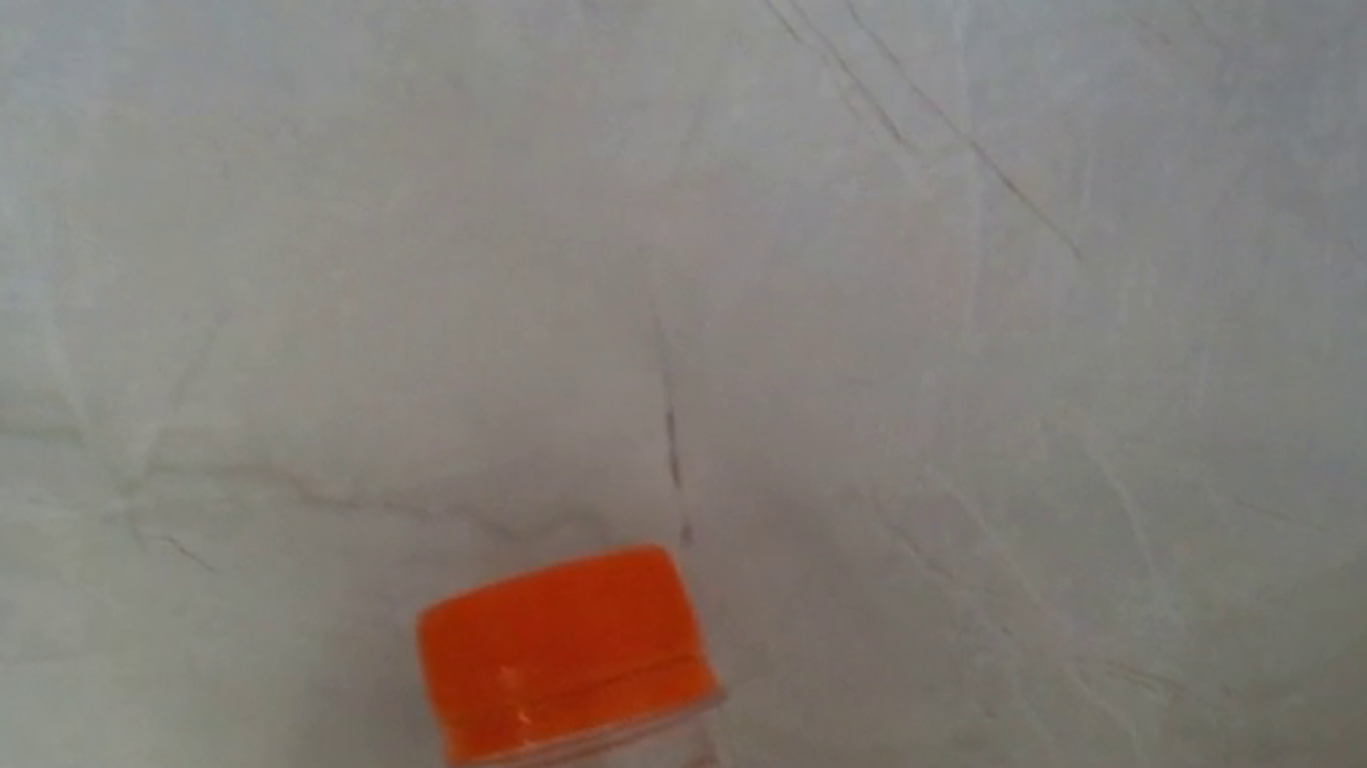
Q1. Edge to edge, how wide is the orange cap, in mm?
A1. I'd put it at 17 millimetres.

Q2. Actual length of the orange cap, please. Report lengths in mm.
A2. About 29 millimetres.

